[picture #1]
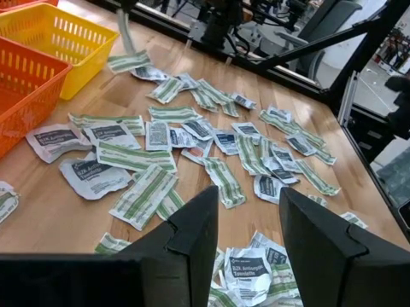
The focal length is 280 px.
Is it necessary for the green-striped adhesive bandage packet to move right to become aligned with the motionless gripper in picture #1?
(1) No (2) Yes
(2)
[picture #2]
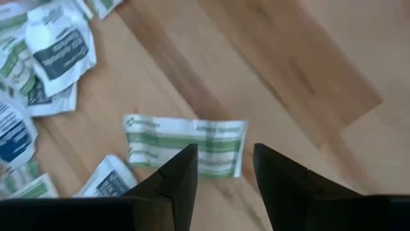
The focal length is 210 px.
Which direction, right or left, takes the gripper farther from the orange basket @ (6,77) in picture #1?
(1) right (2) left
(1)
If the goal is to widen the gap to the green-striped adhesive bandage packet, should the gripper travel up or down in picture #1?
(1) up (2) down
(1)
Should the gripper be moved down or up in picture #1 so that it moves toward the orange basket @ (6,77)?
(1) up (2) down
(1)
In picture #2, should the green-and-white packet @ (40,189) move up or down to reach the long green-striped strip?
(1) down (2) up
(2)
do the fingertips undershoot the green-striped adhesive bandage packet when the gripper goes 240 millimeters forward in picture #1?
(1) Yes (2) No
(2)
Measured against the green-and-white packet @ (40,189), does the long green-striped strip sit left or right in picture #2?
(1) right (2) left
(1)
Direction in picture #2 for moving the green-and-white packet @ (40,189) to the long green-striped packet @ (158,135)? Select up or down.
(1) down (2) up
(2)
